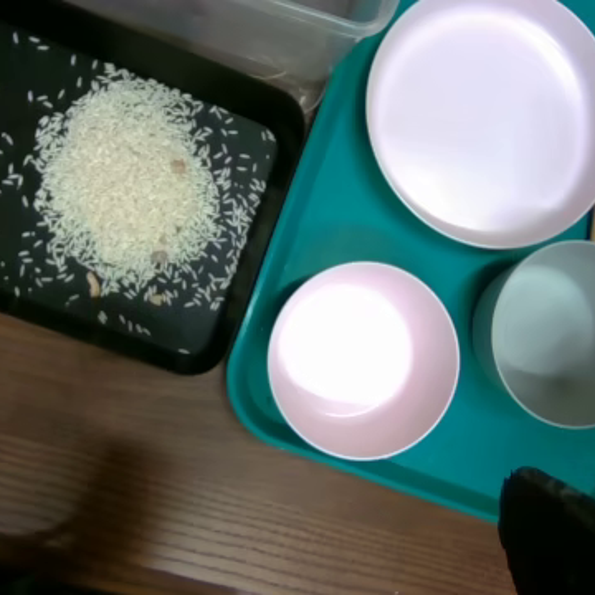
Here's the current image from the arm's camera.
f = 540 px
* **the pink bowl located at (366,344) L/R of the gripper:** right
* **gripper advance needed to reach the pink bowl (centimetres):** 24
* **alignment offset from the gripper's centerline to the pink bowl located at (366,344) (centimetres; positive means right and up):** [8, -12]
